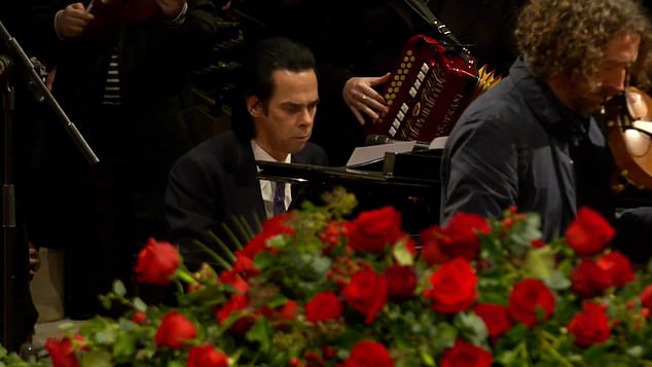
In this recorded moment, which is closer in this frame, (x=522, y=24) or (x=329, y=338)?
(x=329, y=338)

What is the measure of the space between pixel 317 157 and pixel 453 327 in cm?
502

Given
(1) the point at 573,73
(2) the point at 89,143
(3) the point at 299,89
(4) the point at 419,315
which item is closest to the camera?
(4) the point at 419,315

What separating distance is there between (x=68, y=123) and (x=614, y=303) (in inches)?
183

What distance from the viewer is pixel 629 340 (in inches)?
134

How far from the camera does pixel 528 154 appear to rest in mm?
6203

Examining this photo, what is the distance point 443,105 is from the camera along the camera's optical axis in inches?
320

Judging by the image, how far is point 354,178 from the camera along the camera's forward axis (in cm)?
681

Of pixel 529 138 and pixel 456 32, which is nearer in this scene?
pixel 529 138

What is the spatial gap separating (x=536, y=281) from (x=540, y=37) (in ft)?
9.54

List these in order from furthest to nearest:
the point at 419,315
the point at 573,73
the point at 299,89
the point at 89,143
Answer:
the point at 89,143
the point at 299,89
the point at 573,73
the point at 419,315

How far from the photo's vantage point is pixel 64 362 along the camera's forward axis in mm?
3660

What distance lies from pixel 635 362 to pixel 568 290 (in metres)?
0.18

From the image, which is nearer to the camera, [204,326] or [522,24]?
[204,326]

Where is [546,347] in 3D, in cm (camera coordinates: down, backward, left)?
(21, -335, -28)

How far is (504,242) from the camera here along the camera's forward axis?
352 cm

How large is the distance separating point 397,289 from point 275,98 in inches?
192

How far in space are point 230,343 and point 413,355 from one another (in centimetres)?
32

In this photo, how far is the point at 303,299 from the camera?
11.5 feet

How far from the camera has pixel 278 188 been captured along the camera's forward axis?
792 cm

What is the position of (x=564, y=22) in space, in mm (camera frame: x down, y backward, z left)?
(-374, -6168, -552)

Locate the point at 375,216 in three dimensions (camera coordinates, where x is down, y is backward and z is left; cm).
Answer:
(4, -346, -6)

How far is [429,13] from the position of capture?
8.76 meters
